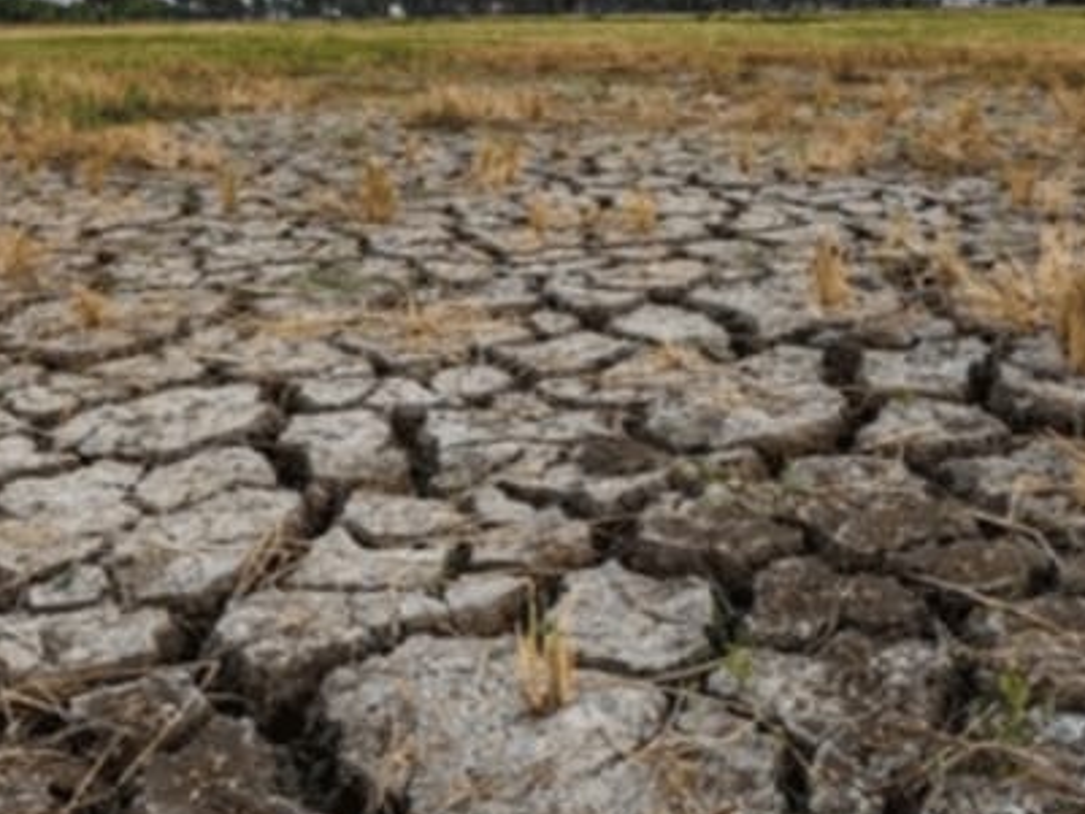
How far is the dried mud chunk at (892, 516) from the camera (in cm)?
230.3
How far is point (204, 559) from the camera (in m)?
2.219
